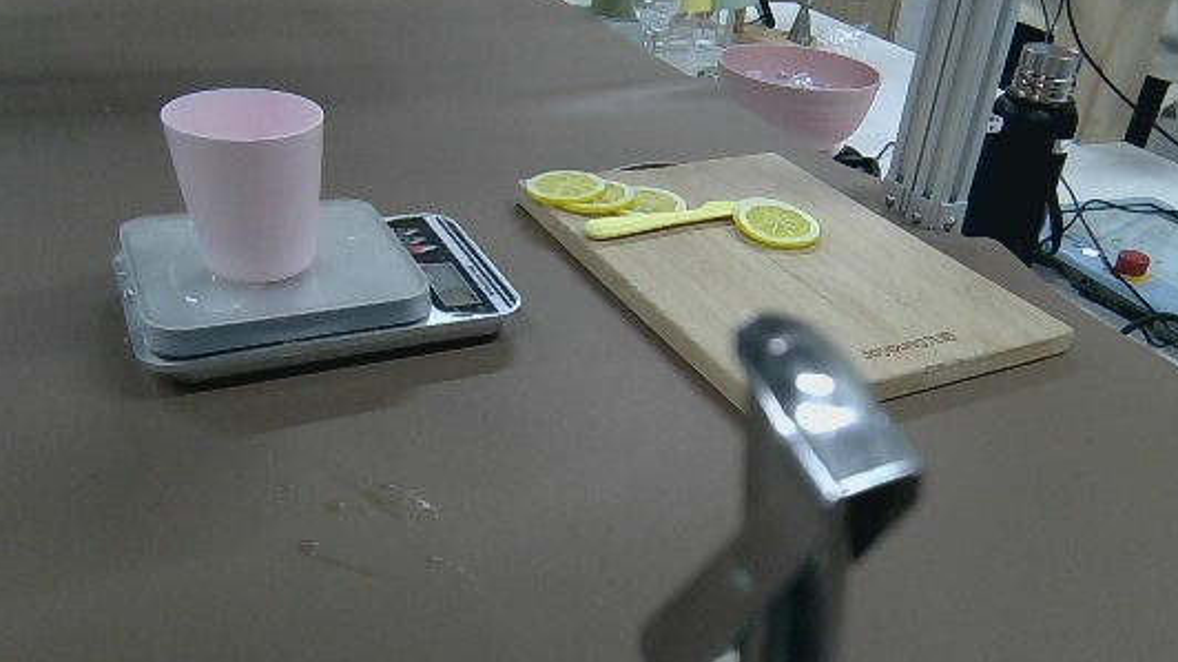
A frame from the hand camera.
How far does the camera sit from the cup @ (244, 147)?
A: 48.5 cm
B: 210.6 cm
C: 101.1 cm
A
What's the end-to-end length of the cup @ (244, 147)?
A: 37.2 cm
B: 10.3 cm
C: 5.5 cm
D: 19.6 cm
B
